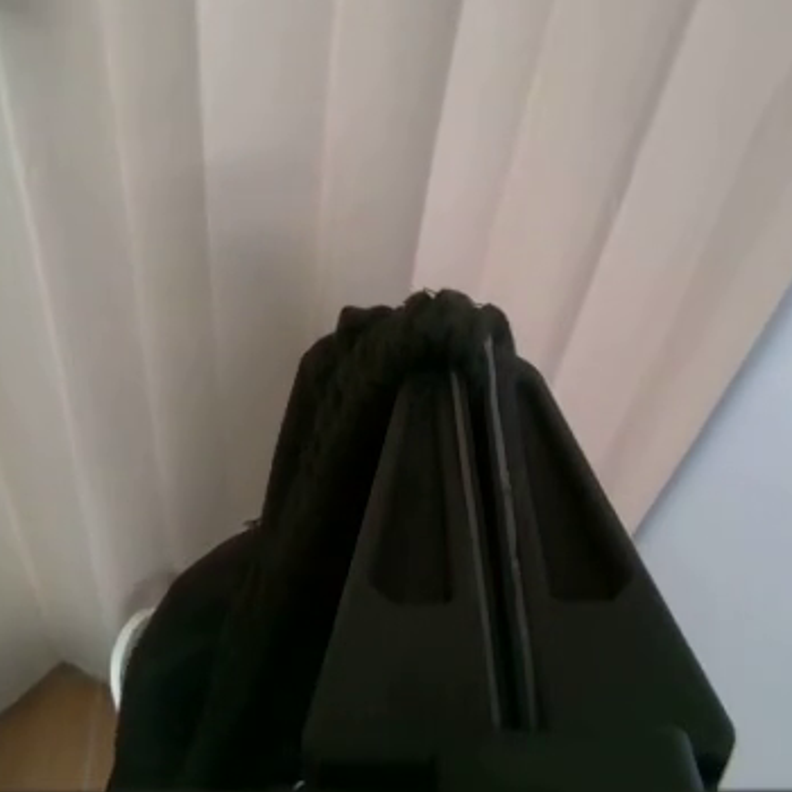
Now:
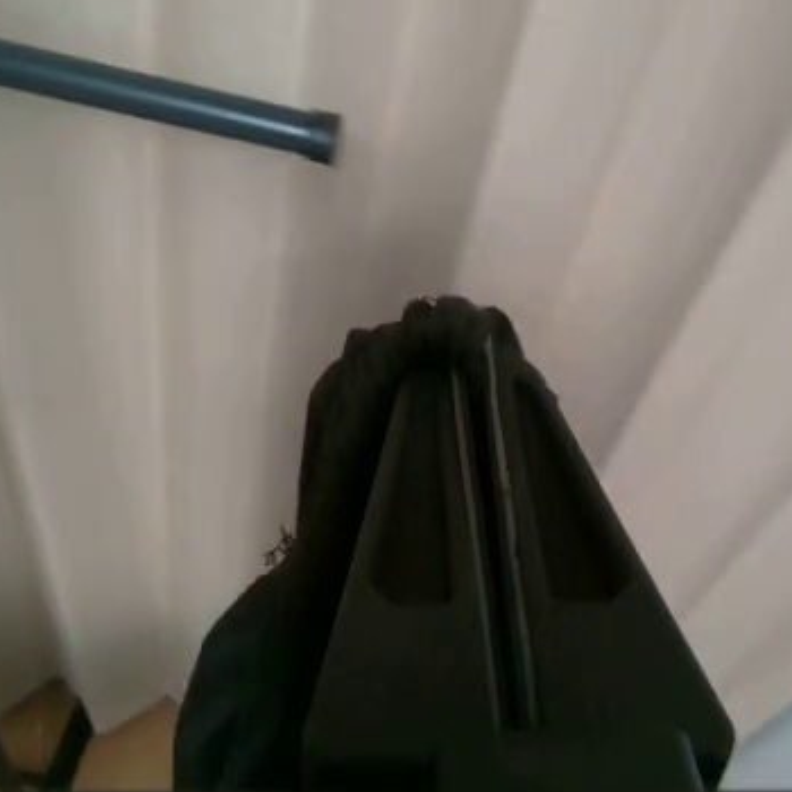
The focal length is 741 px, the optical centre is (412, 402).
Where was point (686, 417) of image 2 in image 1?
[468, 236]
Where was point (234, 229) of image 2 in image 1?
out of view
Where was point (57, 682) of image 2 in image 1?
out of view
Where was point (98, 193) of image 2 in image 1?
out of view
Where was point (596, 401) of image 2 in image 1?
[380, 236]
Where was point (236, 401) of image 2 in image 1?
[25, 306]
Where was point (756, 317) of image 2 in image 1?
[500, 117]
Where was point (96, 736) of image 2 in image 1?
out of view
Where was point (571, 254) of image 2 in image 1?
[310, 79]
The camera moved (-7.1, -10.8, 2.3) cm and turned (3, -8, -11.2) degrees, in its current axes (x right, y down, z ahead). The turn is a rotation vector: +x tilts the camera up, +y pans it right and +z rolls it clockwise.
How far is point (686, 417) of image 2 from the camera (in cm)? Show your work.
Match in image 1: (468, 236)
Lens distortion: small
Without the rotation = (468, 236) rotated by (-3, 8, 11.2) degrees = (600, 297)
Disparity in y = 297 − 417 = -120 px
Pixels from centre = 297 − 402 = -105 px
Depth = (focal length × move down − pixels from centre × move ahead) / disparity = (741 × (-10.8) − (-105) × 2.3) / (-120) = (-8002.8 − (-241.5)) / (-120) = -7761.3 / (-120) = 64.7 cm
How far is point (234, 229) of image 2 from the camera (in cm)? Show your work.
Match in image 1: out of view, so can't triangulate
Estimated depth ≈ 57.3 cm
